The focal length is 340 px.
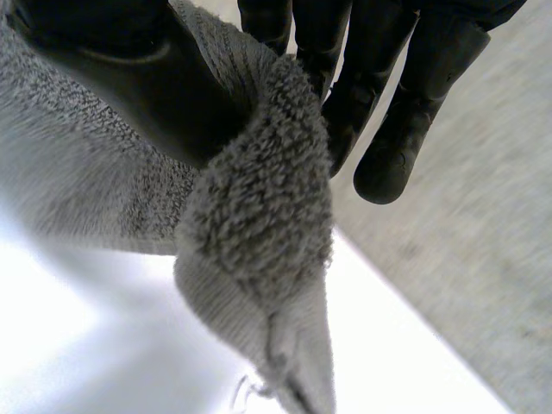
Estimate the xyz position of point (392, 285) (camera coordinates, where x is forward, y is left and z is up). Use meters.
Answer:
(0.606, -0.214, -0.145)

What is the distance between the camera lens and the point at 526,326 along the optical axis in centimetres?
50.9

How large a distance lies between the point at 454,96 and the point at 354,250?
306 mm

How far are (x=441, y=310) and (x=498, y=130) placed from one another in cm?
30.3

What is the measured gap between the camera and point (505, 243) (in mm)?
517

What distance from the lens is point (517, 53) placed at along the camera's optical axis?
496 millimetres

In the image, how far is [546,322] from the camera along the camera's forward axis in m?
0.50

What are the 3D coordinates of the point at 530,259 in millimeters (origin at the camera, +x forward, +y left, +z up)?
(502, -385, -82)

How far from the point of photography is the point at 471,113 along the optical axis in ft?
1.74

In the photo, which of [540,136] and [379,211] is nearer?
[540,136]

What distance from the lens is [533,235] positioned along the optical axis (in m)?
0.50

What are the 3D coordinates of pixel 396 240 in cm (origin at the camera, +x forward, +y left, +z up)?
(59.9, -21.8, -6.4)

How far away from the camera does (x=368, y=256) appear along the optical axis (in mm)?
625

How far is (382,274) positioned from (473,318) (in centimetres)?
15.4

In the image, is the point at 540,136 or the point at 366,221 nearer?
the point at 540,136

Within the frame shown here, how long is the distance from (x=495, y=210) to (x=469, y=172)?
0.07 m

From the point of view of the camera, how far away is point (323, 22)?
0.13 m

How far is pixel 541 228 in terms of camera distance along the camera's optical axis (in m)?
0.49

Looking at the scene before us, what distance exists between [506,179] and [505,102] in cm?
11.7

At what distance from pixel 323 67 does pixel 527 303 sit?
55.4cm
